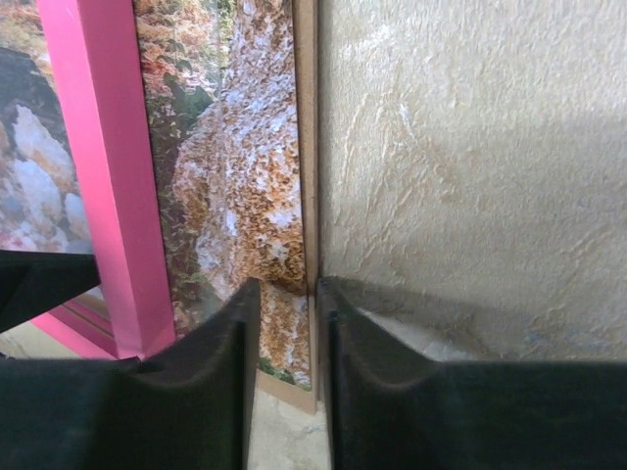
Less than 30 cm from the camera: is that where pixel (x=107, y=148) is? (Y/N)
Y

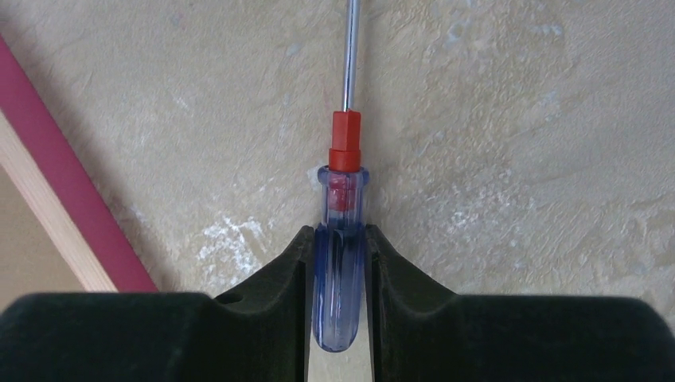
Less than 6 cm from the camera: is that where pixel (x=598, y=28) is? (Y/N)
N

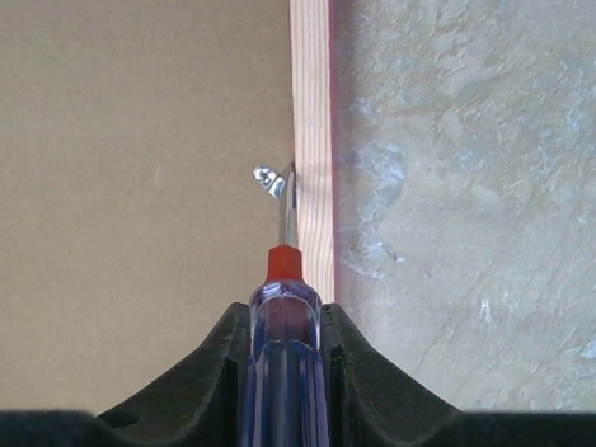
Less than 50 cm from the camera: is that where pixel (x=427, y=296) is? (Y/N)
Y

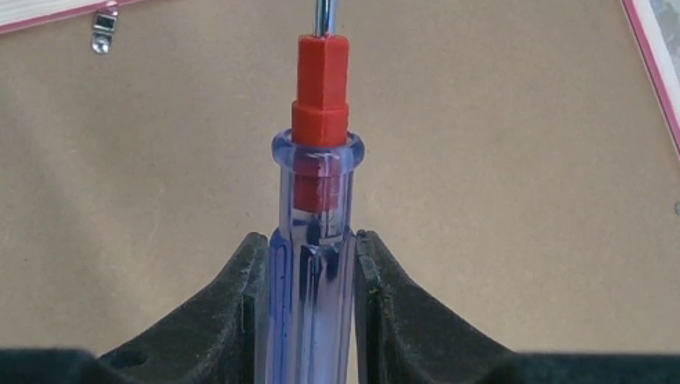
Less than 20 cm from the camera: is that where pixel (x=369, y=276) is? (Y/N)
Y

